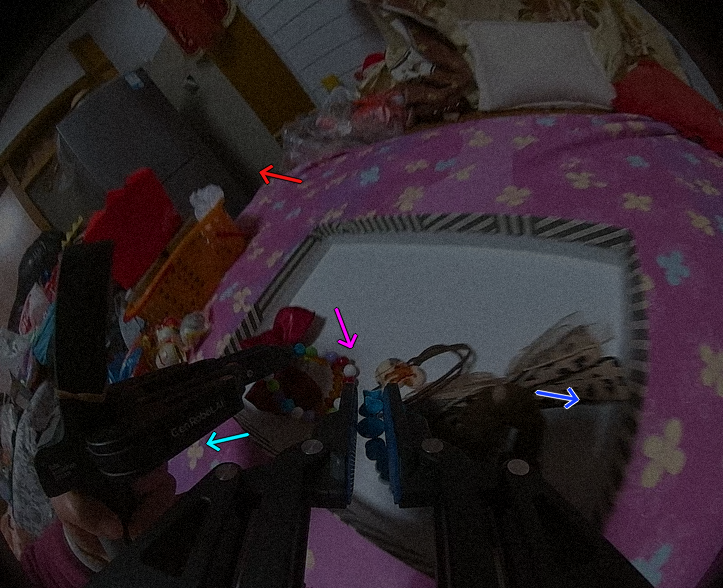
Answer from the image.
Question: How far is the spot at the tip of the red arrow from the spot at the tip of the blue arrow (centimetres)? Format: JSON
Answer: {"result_cm": 172.9}

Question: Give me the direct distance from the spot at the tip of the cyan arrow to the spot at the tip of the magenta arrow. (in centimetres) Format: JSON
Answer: {"result_cm": 19.8}

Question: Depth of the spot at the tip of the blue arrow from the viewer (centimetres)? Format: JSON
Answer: {"result_cm": 10.8}

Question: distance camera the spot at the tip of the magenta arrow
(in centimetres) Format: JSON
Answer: {"result_cm": 23.4}

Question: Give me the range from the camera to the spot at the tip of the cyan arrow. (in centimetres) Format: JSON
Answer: {"result_cm": 25.4}

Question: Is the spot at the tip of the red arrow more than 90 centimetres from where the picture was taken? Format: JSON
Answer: {"result": true}

